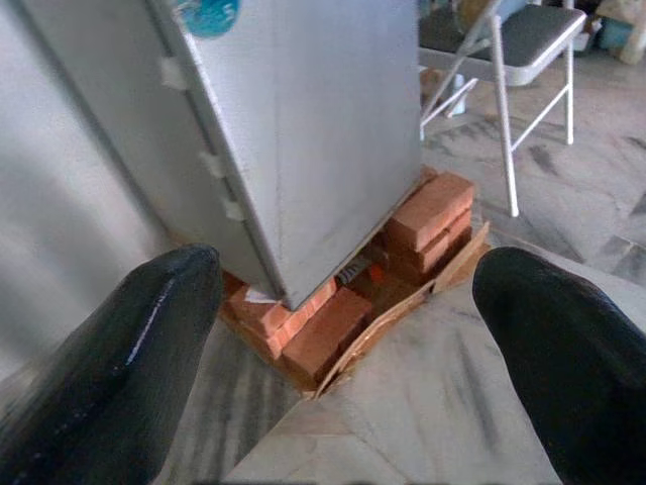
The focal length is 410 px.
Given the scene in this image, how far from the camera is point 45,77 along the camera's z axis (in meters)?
0.742

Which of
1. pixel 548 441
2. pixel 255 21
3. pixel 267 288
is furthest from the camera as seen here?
pixel 267 288

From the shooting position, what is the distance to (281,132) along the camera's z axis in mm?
554

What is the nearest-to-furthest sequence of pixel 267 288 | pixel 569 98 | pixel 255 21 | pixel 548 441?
pixel 548 441
pixel 255 21
pixel 267 288
pixel 569 98

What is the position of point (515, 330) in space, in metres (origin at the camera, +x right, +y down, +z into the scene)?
(0.040, 0.019, 0.087)

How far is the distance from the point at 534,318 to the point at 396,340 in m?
0.860

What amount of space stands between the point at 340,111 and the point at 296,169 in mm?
118

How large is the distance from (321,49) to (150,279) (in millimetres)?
555

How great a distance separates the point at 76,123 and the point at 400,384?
0.836 metres

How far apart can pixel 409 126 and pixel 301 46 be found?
0.357 m

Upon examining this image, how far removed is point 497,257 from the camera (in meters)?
0.096

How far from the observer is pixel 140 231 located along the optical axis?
1009 millimetres

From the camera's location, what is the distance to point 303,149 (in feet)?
1.958

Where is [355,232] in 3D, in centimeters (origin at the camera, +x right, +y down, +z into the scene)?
(5.8, -2.0, 80.0)

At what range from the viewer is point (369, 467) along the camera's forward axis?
75.3 cm

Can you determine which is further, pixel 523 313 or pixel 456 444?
pixel 456 444

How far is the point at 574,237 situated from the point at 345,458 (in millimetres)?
752

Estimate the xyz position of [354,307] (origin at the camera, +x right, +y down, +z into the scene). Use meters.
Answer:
(0.063, 0.142, 0.903)

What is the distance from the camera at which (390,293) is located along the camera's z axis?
970 millimetres

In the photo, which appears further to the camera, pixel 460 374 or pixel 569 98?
pixel 569 98

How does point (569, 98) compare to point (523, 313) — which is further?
point (569, 98)

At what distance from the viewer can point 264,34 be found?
0.482 metres

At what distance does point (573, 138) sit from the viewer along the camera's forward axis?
50.18 inches
